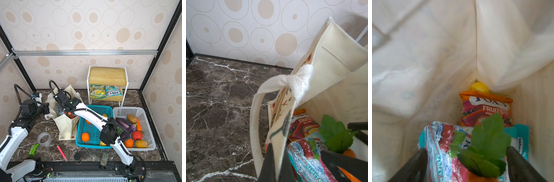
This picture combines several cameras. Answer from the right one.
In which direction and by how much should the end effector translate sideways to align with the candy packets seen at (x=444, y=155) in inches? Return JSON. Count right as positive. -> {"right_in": -1.1}
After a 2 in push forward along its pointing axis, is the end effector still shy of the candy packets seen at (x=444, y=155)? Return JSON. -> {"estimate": false}
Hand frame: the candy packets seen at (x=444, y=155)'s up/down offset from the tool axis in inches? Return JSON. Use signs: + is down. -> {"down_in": 1.6}
